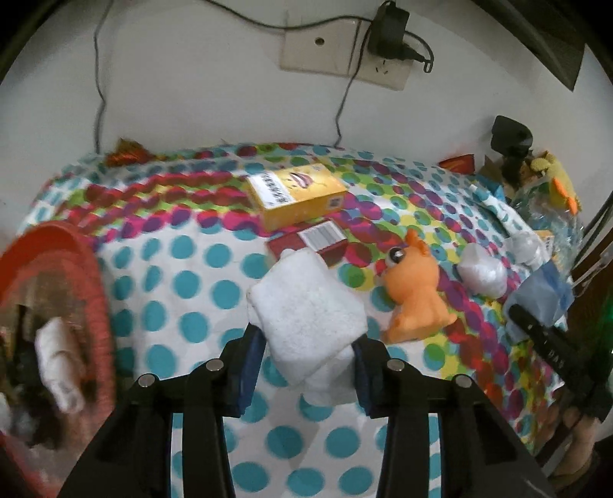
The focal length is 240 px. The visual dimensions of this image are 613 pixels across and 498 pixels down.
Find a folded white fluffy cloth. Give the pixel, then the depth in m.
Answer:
(307, 310), 0.093 m

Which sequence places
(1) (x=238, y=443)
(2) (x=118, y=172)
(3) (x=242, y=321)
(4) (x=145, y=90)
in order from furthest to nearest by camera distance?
1. (2) (x=118, y=172)
2. (4) (x=145, y=90)
3. (3) (x=242, y=321)
4. (1) (x=238, y=443)

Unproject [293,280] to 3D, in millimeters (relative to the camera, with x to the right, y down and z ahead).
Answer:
(-5, 9, 99)

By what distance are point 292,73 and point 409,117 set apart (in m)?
0.186

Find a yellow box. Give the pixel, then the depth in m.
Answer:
(297, 195), 0.205 m

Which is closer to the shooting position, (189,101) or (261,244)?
(261,244)

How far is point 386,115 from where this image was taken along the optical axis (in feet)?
0.942

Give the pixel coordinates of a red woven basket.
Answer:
(82, 291)

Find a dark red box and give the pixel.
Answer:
[316,243]

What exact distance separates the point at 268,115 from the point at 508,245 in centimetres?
40.7

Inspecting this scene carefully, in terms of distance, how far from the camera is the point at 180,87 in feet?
0.689

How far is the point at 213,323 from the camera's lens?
0.159 meters

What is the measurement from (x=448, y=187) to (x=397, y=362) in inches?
14.15

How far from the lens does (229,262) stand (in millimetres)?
192

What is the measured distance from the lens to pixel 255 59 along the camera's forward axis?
20.3cm

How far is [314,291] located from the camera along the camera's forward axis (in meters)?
0.096

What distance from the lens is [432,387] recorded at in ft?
0.208

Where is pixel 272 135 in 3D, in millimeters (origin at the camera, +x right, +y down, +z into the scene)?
(-47, -176, 300)

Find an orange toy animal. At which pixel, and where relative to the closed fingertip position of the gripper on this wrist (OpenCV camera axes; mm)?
(416, 291), offset (75, -13, 16)

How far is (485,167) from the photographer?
36.2 cm

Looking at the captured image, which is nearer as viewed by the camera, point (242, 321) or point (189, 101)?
point (242, 321)

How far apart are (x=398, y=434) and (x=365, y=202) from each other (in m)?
0.249

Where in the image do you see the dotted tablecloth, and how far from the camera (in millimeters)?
(199, 291), 172 millimeters
